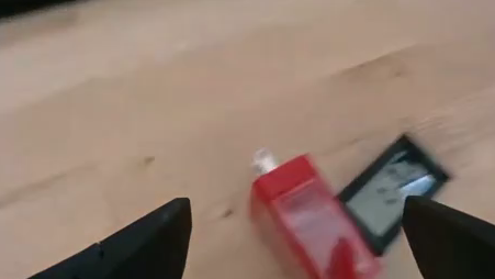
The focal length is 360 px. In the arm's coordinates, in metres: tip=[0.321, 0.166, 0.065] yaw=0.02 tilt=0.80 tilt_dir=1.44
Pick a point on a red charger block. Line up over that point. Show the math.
Red charger block: pixel (310, 232)
Going straight down, the gripper lands at: (275, 233)
Offset right in the picture ~ 0.012 m
Offset up in the picture ~ -0.001 m
Picture right, in the arm's axes = (cos(yaw), sin(yaw)) = (cos(0.02), sin(0.02)) = (1.000, 0.020)
Picture up, in the arm's axes = (-sin(yaw), cos(yaw)) = (-0.020, 1.000)
Move = offset right * picture right + offset up * picture up = 0.012 * (1.000, 0.020) + (-0.001) * (-0.020, 1.000) = (0.012, -0.001) m
Goal = tip + move = (0.321, 0.166) + (0.012, -0.001) = (0.333, 0.165) m
Distance to move = sqrt(0.012**2 + (-0.001)**2) = 0.012 m
Already lined up (within 0.02 m)? 0.012 < 0.02, so yes
